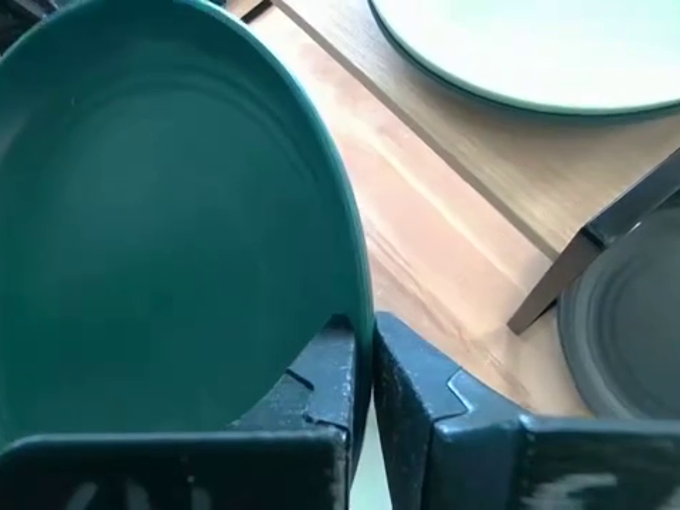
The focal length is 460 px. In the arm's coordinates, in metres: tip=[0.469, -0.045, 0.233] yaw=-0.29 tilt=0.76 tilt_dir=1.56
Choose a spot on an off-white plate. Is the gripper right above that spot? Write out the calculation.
Off-white plate: at (590, 57)
Spot straight below the gripper: (418, 397)
Offset right in the picture ≈ 0.096 m
Offset up in the picture ≈ 0.138 m
Picture right, in the arm's axes = (cos(yaw), sin(yaw)) = (cos(-0.29), sin(-0.29)) = (0.958, -0.286)
Picture up, in the arm's axes = (-sin(yaw), cos(yaw)) = (0.286, 0.958)
Move = offset right · picture right + offset up · picture up = 0.096 · (0.958, -0.286) + 0.138 · (0.286, 0.958) = (0.131, 0.105) m
Target = tip + move = (0.469, -0.045) + (0.131, 0.105) = (0.600, 0.060) m
Distance to move = √(0.131² + 0.105²) = 0.168 m
Lined up (within 0.02 m)? 0.168 ≥ 0.02, so no
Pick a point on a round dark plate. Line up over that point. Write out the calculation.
Round dark plate: at (659, 312)
Spot straight below the gripper: (418, 397)
Offset right in the picture ≈ 0.164 m
Offset up in the picture ≈ 0.052 m
Picture right, in the arm's axes = (cos(yaw), sin(yaw)) = (cos(-0.29), sin(-0.29)) = (0.958, -0.286)
Picture up, in the arm's axes = (-sin(yaw), cos(yaw)) = (0.286, 0.958)
Move = offset right · picture right + offset up · picture up = 0.164 · (0.958, -0.286) + 0.052 · (0.286, 0.958) = (0.172, 0.003) m
Target = tip + move = (0.469, -0.045) + (0.172, 0.003) = (0.641, -0.042) m
Distance to move = √(0.172² + 0.003²) = 0.172 m
Lined up already (within 0.02 m)? 0.172 ≥ 0.02, so no
